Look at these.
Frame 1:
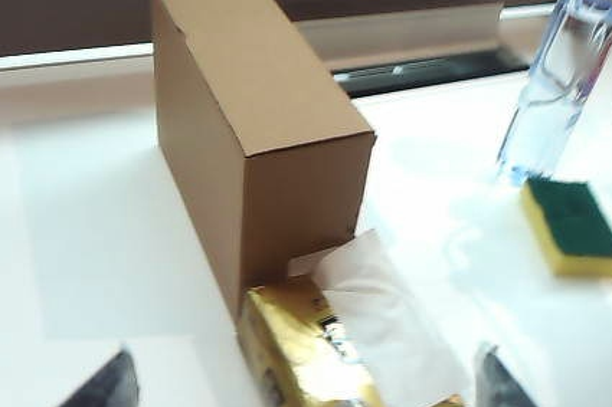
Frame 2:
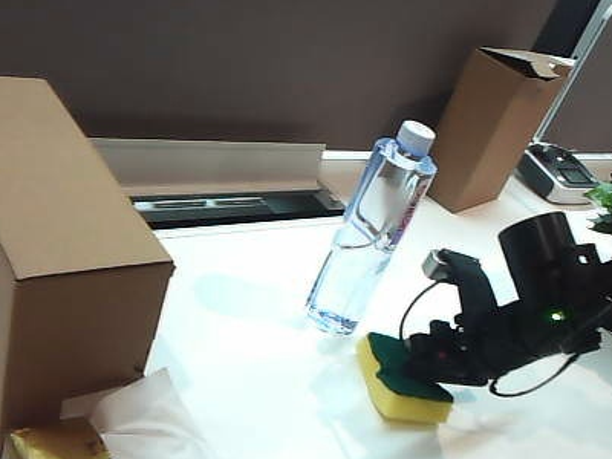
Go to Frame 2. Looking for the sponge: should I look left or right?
right

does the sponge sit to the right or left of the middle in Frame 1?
right

